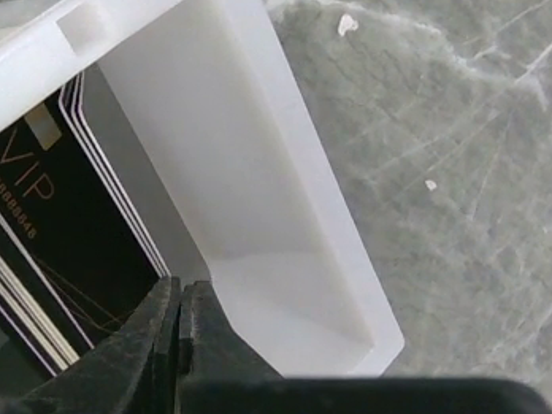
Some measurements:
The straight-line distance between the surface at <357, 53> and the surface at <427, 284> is 4.0 inches.
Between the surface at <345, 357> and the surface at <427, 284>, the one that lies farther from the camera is the surface at <427, 284>.
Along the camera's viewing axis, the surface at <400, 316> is 10.6 inches out.
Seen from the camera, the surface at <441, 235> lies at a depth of 10.9 inches.
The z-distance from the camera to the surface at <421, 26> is 10.4 inches.
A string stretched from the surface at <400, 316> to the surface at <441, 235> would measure 1.6 inches.
